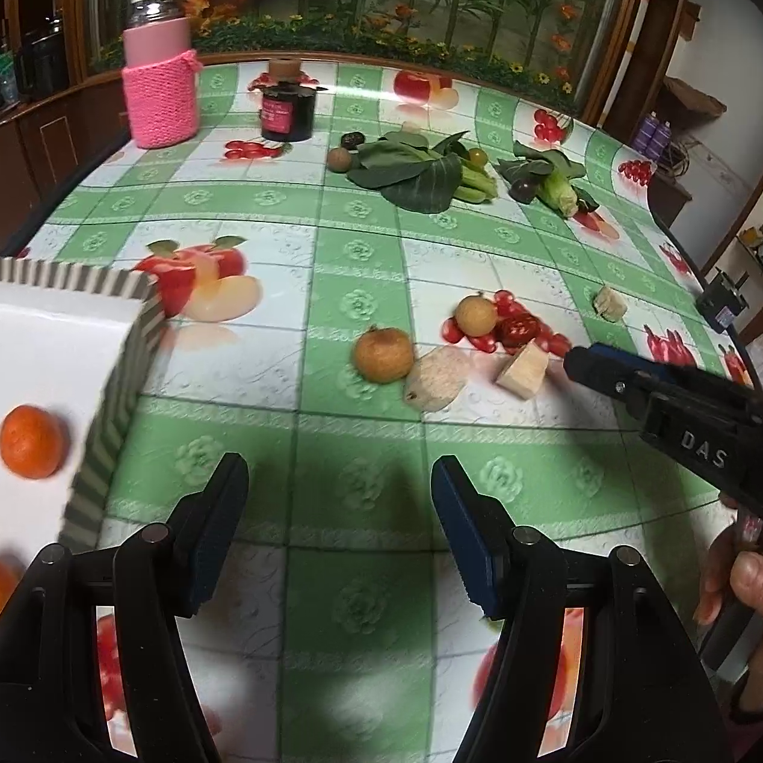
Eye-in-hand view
**Question:** What's the actual width across the round brown fruit @ 384,351 (m)? Leave out the unit.
**Answer:** 0.028

